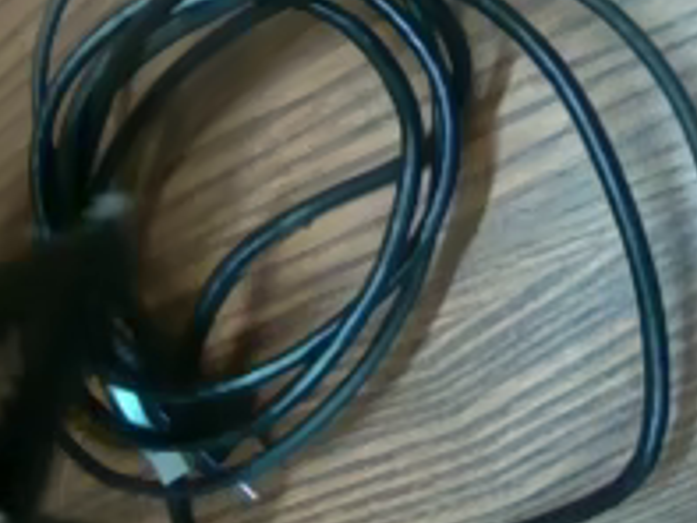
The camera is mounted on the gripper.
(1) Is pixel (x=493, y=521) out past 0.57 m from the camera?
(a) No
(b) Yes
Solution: a
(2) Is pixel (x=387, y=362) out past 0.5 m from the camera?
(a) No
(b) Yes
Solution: a
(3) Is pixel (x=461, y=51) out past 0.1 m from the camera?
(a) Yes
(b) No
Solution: a
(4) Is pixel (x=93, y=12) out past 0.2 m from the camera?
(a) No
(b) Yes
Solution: b
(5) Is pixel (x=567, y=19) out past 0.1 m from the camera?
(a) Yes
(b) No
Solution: a
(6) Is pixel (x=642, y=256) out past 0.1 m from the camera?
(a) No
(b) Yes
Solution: b
